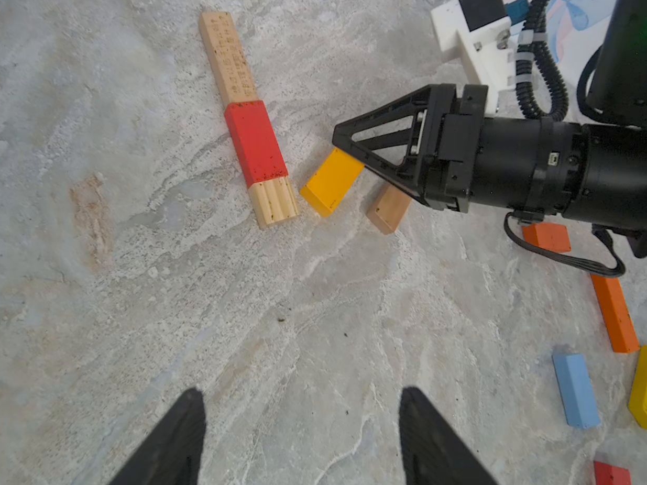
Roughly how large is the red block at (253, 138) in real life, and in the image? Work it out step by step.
Physical span: about 5.8 cm
Endpoints: (242, 102), (267, 179)
Span in pixels = sqrt((267 - 242)^2 + (179 - 102)^2) = 81 px
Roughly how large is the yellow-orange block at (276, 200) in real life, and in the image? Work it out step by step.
Physical span: about 3.1 cm
Endpoints: (253, 207), (294, 195)
Span in pixels = sqrt((294 - 253)^2 + (207 - 195)^2) = 43 px
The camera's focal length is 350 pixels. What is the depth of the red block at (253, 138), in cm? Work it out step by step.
Distance = focal length * physical span / span in pixels = 350 * 5.8 / 81 = 25.1 cm
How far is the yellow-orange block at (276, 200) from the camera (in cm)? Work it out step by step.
Distance = focal length * physical span / span in pixels = 350 * 3.1 / 43 = 25.2 cm
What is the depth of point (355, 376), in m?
0.26
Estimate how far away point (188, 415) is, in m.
0.08
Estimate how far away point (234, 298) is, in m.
0.23
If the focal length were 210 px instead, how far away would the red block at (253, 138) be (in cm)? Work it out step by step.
Distance = focal length * physical span / span in pixels = 210 * 5.8 / 81 = 15.0 cm
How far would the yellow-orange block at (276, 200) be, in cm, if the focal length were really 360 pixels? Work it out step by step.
Distance = focal length * physical span / span in pixels = 360 * 3.1 / 43 = 26.0 cm
